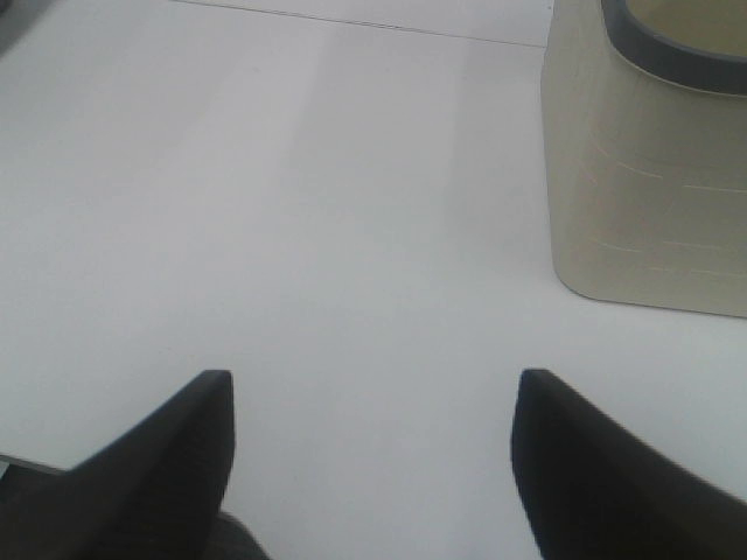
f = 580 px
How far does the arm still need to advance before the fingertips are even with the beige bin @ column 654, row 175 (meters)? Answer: about 0.222m
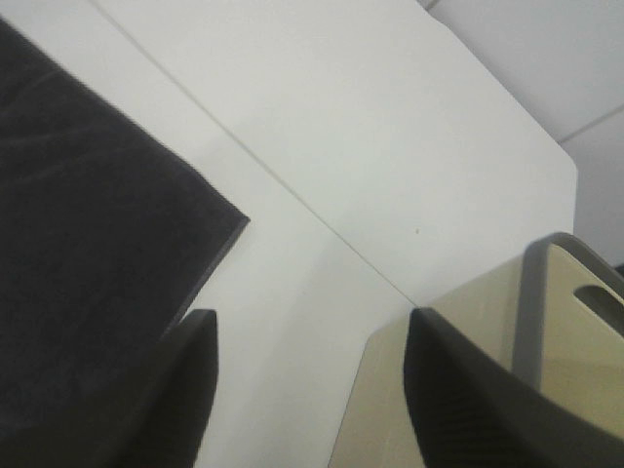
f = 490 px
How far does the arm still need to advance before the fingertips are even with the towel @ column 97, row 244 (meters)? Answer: about 0.238m
